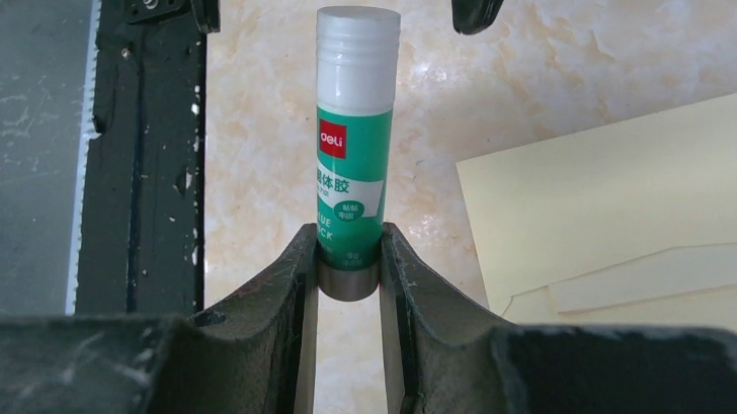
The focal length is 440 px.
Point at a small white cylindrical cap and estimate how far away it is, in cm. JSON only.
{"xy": [355, 28], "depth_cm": 9.3}
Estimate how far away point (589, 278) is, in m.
0.263
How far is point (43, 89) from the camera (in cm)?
43.2
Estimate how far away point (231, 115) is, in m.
0.367
